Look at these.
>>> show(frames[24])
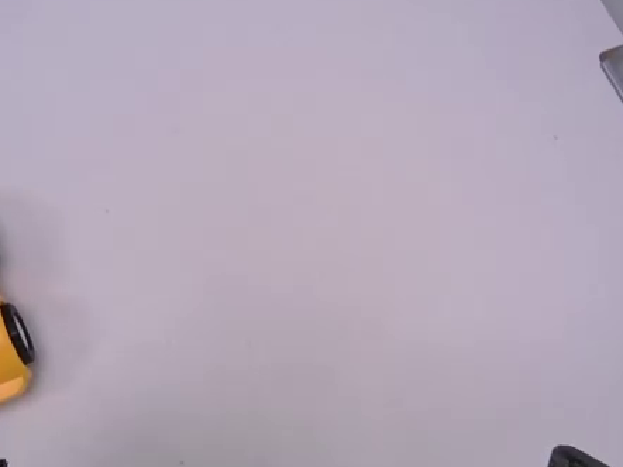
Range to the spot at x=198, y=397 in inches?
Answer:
9.3 inches.
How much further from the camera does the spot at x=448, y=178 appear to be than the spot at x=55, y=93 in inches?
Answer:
1.7 inches.
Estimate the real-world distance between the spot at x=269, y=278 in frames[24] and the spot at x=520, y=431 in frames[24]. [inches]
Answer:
5.7 inches.
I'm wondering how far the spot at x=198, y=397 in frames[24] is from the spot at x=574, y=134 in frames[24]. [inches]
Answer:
10.4 inches.
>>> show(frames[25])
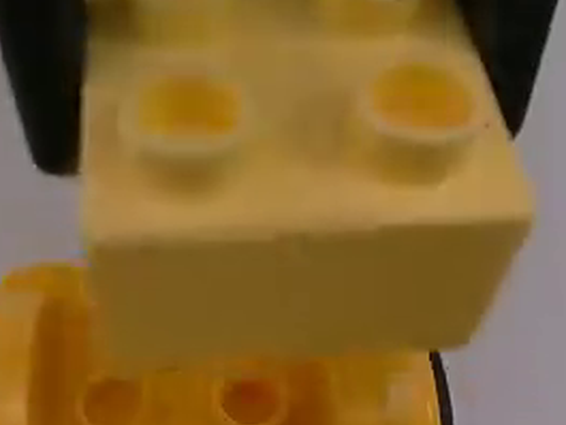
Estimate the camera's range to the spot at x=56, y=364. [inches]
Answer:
3.7 inches.
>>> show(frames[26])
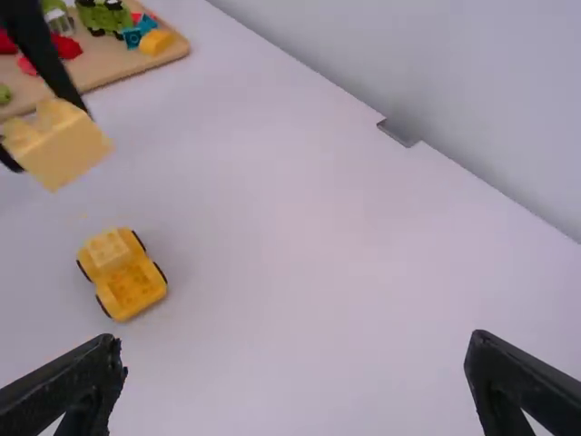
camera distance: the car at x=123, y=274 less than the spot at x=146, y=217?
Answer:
Yes.
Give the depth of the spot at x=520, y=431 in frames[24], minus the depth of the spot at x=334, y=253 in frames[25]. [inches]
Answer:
8.3 inches.
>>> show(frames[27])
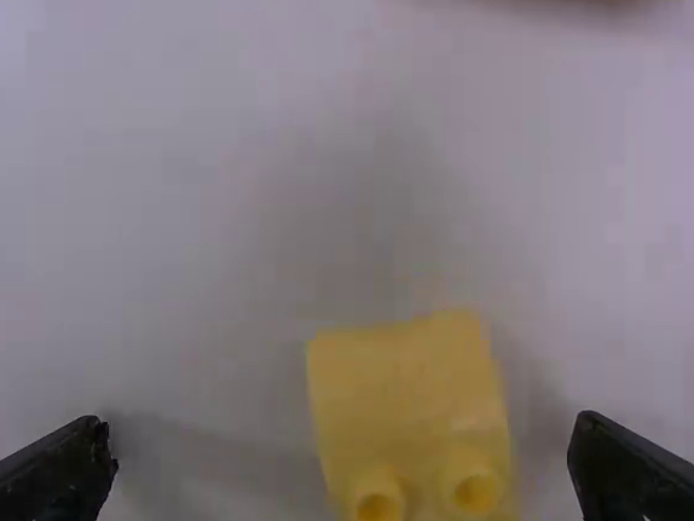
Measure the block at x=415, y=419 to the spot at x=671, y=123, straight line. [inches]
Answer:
2.8 inches.
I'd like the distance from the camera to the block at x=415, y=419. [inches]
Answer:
2.9 inches.
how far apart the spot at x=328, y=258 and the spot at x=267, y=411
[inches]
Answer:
1.3 inches.
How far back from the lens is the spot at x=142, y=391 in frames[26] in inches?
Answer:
11.9 inches.
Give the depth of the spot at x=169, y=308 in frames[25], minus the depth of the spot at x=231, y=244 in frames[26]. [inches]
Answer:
-13.0 inches.
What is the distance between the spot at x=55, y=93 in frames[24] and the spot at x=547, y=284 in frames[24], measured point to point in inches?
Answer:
10.6 inches.
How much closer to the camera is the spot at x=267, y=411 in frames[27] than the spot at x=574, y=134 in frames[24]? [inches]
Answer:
9.7 inches.
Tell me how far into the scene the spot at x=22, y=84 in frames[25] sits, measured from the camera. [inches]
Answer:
2.6 inches.
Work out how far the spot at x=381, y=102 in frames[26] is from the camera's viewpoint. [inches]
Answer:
22.3 inches.
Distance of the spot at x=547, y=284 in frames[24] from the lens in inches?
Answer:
11.9 inches.
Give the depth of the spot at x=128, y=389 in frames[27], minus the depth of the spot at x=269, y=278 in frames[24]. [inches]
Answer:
-6.6 inches.
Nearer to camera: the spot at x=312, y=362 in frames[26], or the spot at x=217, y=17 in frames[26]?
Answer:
The spot at x=312, y=362 in frames[26].
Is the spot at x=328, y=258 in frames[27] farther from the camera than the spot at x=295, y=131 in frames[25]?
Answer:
Yes.
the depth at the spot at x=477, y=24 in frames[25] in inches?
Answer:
2.7 inches.
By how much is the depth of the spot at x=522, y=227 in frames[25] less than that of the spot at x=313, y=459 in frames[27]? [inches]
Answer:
1.4 inches.
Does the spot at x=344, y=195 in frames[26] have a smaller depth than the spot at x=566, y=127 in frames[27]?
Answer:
No.
